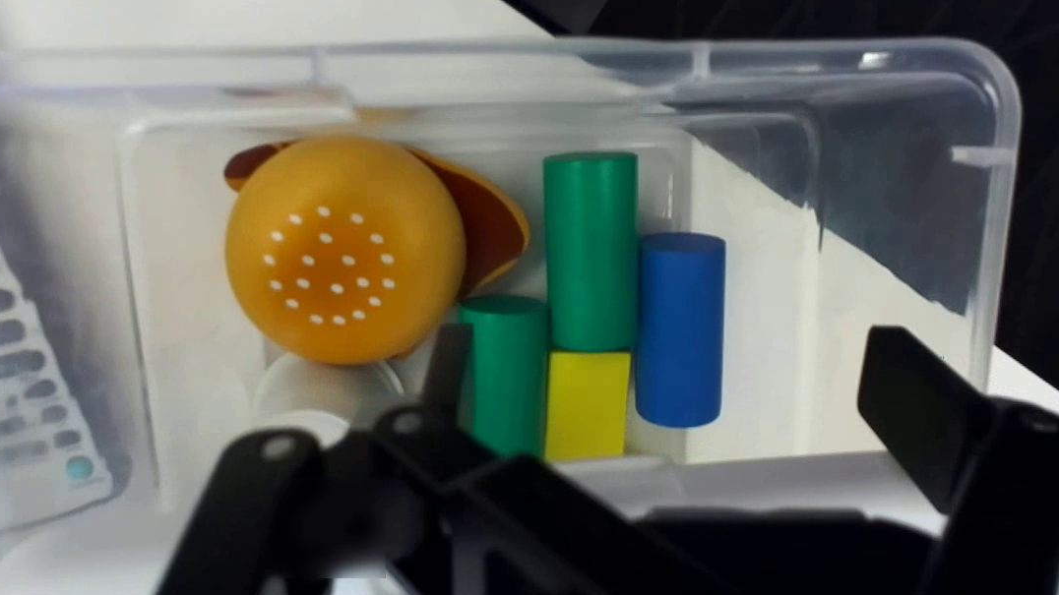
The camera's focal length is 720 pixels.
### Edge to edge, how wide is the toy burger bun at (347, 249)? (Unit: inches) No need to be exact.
3 in

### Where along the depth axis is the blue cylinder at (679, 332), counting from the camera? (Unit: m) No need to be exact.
0.23 m

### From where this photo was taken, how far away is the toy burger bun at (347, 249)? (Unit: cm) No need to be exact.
20 cm

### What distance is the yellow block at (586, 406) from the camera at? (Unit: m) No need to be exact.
0.24 m

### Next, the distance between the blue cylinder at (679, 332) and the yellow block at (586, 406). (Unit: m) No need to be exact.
0.04 m

